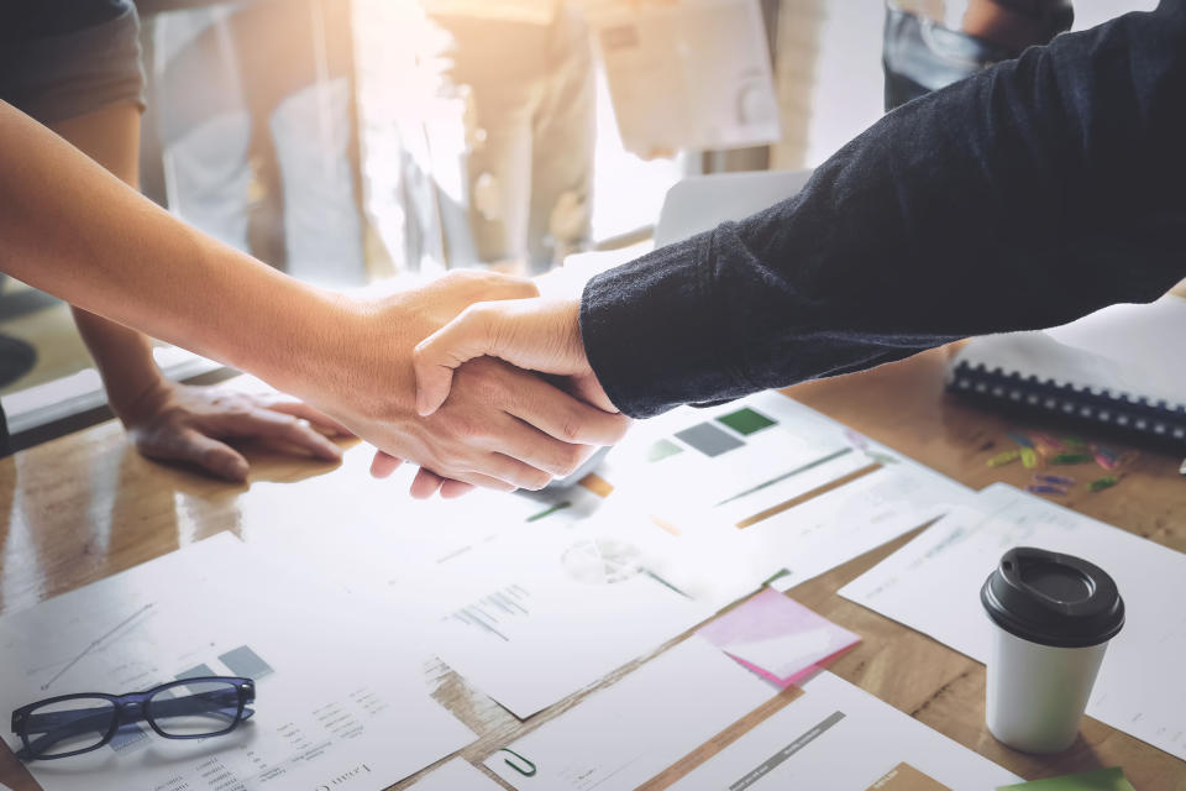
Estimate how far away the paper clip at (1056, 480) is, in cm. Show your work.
Edge pixels: (1034, 477), (1073, 482)
Actual size ~ 4.1 cm
Size in pixels = sqrt((1073 - 1034)**2 + (482 - 477)**2) = 39 px
Focal length ~ 1010 px
Distance from the camera = focal length * actual size / size in pixels = 1010 * 4.1 / 39 = 106.2 cm
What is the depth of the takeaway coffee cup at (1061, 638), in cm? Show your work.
Edge pixels: (1044, 548), (1044, 755)
Actual size ~ 14.2 cm
Size in pixels = 755 - 548 = 207 px
Distance from the camera = focal length * actual size / size in pixels = 1010 * 14.2 / 207 = 69.3 cm
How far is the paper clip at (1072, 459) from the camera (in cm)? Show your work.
Edge pixels: (1051, 458), (1093, 458)
Actual size ~ 4.5 cm
Size in pixels = 1093 - 1051 = 42 px
Distance from the camera = focal length * actual size / size in pixels = 1010 * 4.5 / 42 = 108.2 cm
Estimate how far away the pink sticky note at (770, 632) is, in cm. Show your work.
Edge pixels: (700, 631), (859, 639)
Actual size ~ 13.0 cm
Size in pixels = sqrt((859 - 700)**2 + (639 - 631)**2) = 159 px
Distance from the camera = focal length * actual size / size in pixels = 1010 * 13.0 / 159 = 82.6 cm
